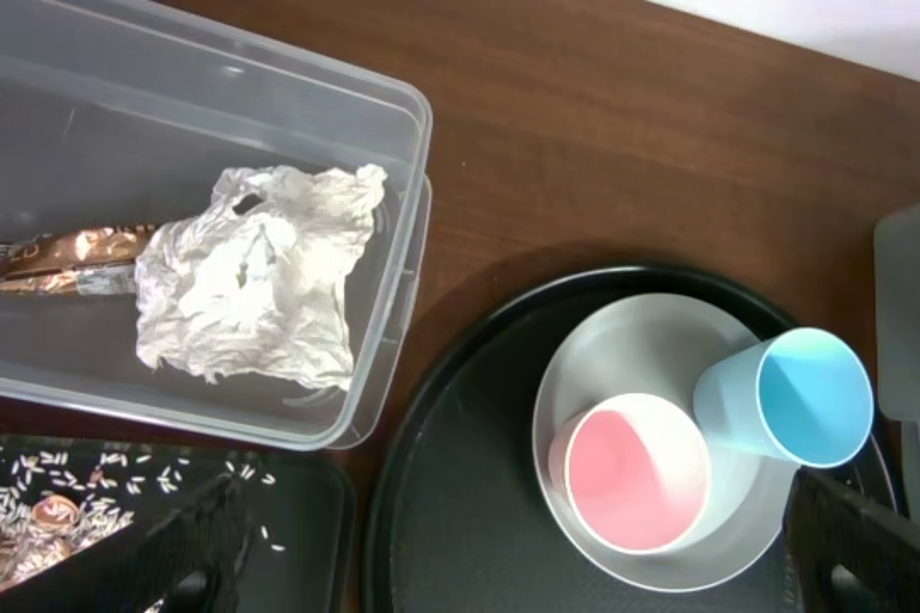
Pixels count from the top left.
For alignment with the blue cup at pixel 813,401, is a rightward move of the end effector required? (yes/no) Yes.
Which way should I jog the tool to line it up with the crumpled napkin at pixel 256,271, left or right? Left.
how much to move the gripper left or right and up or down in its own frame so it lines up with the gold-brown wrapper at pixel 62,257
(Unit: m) 0.25 meters left, then 0.03 meters down.
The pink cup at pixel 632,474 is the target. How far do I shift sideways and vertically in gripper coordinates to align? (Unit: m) 0.06 meters right, then 0.13 meters down.
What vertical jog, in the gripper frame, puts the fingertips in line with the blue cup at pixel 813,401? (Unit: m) 0.13 meters down.
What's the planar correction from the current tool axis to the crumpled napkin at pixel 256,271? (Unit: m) 0.14 meters left, then 0.04 meters down.
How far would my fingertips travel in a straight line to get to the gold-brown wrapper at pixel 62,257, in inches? 13 inches.
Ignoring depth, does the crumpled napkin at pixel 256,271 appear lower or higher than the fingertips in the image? Higher.
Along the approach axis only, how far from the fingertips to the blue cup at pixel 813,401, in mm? 214 millimeters.
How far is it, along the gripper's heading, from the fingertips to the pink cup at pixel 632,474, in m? 0.15 meters.
